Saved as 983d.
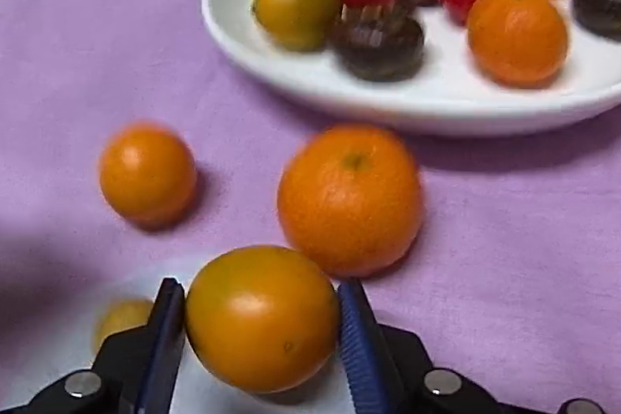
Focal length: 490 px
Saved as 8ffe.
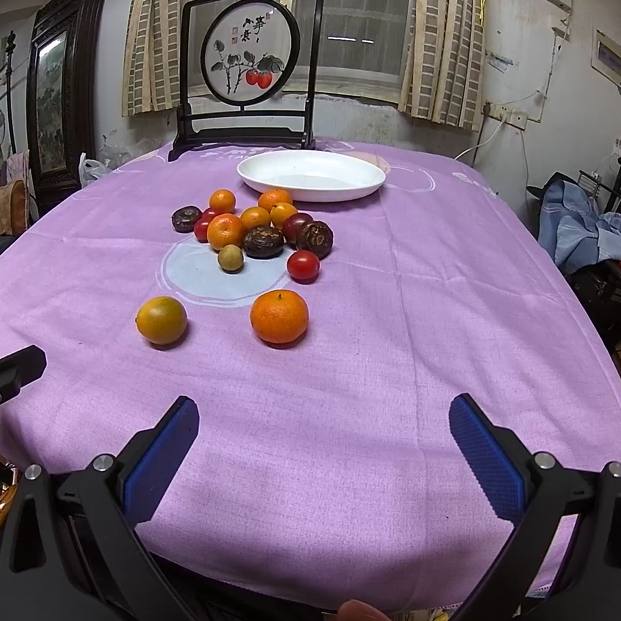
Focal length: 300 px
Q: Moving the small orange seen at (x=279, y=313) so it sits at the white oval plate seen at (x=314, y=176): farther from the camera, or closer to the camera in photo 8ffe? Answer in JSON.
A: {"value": "farther"}
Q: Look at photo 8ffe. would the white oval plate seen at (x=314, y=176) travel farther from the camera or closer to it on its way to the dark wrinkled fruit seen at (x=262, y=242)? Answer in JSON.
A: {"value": "closer"}
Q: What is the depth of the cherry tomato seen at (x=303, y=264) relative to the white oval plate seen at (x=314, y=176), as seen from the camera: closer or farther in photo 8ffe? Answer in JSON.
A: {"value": "closer"}
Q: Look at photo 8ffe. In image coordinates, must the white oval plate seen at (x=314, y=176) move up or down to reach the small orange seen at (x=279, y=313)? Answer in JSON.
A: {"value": "down"}
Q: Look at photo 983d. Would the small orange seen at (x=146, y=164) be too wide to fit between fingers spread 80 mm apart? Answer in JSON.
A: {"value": false}
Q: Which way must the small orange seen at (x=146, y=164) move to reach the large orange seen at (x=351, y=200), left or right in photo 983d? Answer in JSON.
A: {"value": "right"}
